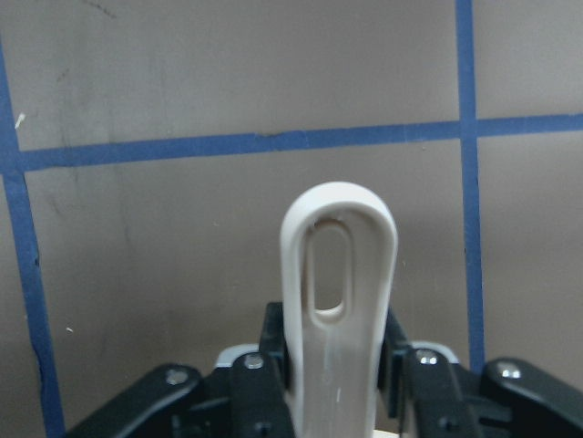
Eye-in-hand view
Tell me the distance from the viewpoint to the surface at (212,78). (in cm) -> Looking through the camera, the surface at (212,78) is about 21.6 centimetres away.
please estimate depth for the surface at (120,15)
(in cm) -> Measured from the camera, the surface at (120,15) is 20.7 centimetres away.
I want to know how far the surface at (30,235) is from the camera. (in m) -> The surface at (30,235) lies at roughly 0.212 metres from the camera.
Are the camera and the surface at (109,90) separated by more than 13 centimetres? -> Yes.
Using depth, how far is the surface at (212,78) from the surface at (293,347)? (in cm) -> The Euclidean distance from the surface at (212,78) to the surface at (293,347) measures 14.5 centimetres.
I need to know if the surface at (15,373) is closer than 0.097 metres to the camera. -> No.
